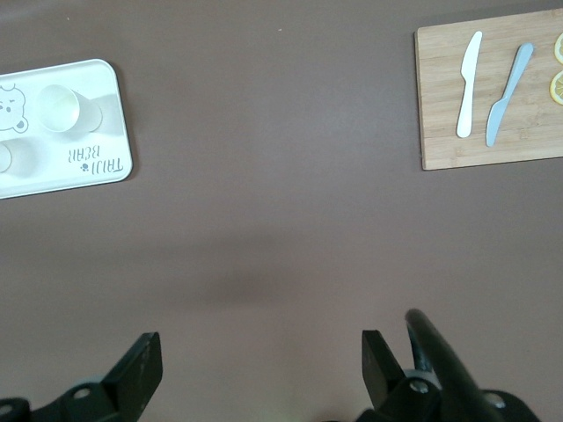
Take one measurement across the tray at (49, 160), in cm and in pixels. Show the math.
Real size ≈ 22.5 cm
Opposite edges: (48, 67), (67, 188)
Size in the image = √((67 - 48)² + (188 - 67)²) = 122 px
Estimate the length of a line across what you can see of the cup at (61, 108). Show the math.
Real size ≈ 10.5 cm
Opposite edges: (37, 108), (99, 108)
Size in the image = 99 - 37 = 62 px
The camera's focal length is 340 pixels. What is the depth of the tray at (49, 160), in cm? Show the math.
Distance from the camera = focal length × real size / size in the image = 340 × 22.5 / 122 = 62.7 cm
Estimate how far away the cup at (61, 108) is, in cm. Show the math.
Distance from the camera = focal length × real size / size in the image = 340 × 10.5 / 62 = 57.6 cm
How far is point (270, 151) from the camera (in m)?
0.617
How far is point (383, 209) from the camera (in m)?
0.617
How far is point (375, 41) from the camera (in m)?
0.585
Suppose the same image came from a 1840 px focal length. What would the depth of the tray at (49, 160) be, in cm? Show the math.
Distance from the camera = focal length × real size / size in the image = 1840 × 22.5 / 122 = 339.3 cm
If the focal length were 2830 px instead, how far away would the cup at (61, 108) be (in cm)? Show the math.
Distance from the camera = focal length × real size / size in the image = 2830 × 10.5 / 62 = 479.3 cm
